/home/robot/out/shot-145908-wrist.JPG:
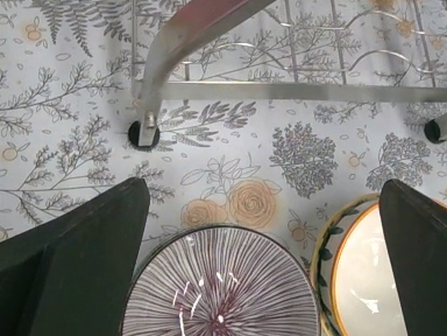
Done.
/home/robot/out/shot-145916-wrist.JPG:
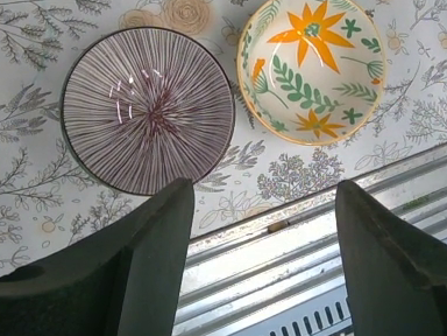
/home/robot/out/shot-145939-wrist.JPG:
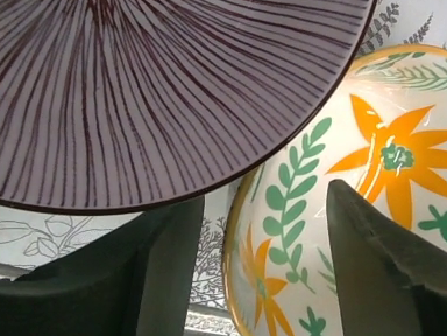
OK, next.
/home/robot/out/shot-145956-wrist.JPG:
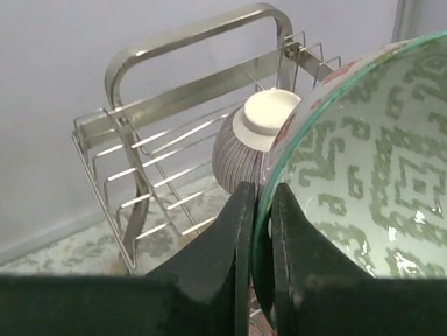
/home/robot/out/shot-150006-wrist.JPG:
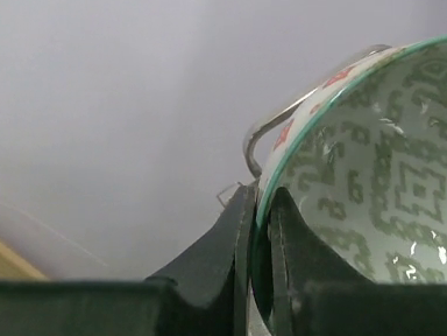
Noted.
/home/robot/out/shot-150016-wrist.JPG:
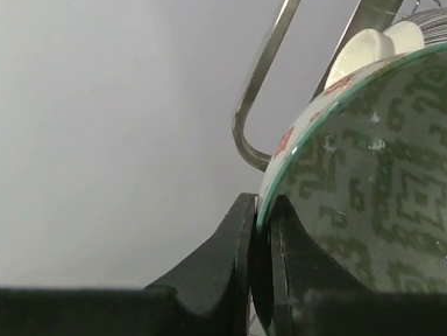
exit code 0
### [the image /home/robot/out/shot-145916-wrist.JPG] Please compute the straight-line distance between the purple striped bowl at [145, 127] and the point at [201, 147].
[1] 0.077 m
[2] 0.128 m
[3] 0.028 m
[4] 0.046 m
[4]

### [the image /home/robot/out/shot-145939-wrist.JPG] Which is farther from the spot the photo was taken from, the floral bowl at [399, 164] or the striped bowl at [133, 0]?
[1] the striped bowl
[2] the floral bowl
[2]

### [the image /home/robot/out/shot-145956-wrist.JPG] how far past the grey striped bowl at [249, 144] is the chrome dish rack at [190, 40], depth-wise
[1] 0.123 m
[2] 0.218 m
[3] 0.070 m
[3]

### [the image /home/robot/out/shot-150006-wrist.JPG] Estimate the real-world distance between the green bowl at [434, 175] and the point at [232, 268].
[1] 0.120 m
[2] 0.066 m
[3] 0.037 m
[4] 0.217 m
[1]

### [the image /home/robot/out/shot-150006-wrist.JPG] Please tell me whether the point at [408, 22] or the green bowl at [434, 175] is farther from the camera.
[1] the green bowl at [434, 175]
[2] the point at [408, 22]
[2]

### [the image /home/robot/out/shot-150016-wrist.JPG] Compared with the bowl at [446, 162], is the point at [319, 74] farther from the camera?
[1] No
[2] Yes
[2]

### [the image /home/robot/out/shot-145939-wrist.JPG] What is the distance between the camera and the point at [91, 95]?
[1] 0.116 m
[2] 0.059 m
[1]

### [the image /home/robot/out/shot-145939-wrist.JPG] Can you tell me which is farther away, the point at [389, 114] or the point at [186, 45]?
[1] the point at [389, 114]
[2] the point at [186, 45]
[1]

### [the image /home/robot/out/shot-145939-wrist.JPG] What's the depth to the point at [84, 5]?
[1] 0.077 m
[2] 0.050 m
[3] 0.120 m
[3]

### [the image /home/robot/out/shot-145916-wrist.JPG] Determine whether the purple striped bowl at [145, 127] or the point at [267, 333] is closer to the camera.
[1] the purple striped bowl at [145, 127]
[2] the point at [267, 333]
[1]

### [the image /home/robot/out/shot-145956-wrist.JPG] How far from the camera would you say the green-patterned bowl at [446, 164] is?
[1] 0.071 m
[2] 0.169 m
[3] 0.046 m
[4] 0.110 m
[2]

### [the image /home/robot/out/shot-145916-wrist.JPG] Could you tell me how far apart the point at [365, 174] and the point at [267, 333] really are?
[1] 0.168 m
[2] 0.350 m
[1]

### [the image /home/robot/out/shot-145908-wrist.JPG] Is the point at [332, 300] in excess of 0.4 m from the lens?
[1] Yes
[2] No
[2]

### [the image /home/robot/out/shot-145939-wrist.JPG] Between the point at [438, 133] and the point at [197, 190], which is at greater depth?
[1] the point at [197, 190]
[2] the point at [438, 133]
[2]

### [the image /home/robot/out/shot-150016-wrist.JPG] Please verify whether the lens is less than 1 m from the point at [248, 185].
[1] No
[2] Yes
[2]

